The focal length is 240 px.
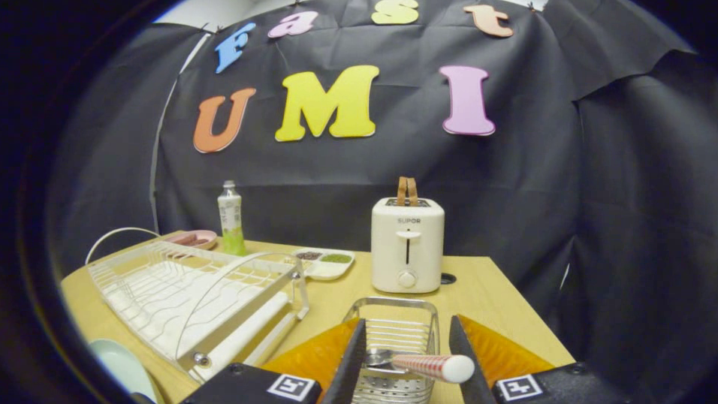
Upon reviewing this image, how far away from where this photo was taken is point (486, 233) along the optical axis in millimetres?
660

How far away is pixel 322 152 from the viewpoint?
74.2cm

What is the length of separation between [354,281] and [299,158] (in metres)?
0.493

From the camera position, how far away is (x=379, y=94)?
0.699 m

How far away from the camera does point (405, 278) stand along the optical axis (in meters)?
0.362

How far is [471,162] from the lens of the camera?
65.9 cm

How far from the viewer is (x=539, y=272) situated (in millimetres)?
620

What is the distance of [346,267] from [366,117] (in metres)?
0.508

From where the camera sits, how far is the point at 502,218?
64.6cm

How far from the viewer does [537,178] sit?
0.612 metres

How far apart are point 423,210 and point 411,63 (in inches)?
25.12

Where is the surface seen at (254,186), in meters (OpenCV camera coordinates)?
(-0.372, -0.070, 0.794)

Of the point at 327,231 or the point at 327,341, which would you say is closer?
the point at 327,341

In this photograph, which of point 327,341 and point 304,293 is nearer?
point 327,341

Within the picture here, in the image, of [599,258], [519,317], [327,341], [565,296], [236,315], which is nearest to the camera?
[327,341]

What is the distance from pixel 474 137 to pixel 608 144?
0.437 metres

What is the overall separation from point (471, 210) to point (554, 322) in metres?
0.616

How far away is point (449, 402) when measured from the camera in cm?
13.4

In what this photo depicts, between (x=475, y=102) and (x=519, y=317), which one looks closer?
(x=519, y=317)

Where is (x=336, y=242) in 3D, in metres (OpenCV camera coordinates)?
(-0.075, 0.144, 0.751)

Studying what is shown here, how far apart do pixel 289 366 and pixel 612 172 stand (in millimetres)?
803

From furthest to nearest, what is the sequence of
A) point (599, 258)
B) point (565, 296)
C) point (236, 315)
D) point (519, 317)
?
point (565, 296) > point (599, 258) > point (519, 317) > point (236, 315)

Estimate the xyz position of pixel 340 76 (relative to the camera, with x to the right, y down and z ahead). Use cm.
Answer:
(-8.9, -49.2, 71.9)
